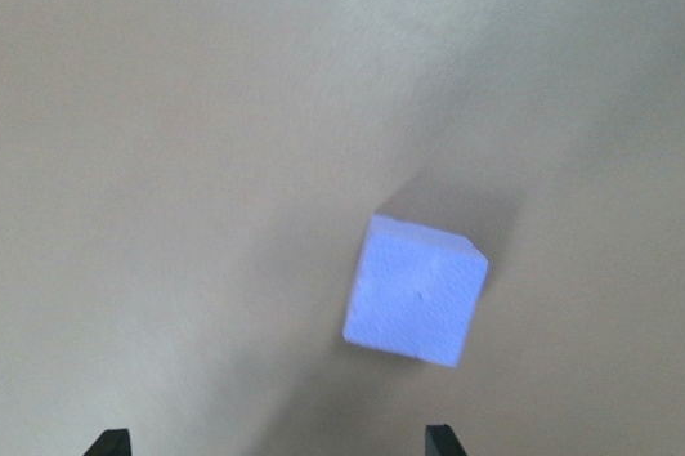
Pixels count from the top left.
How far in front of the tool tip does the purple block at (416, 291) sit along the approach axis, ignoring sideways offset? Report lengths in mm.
Roughly 84 millimeters ahead of the tips.
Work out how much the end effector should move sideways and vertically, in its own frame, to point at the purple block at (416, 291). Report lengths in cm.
It's 6 centimeters to the right and 3 centimeters up.
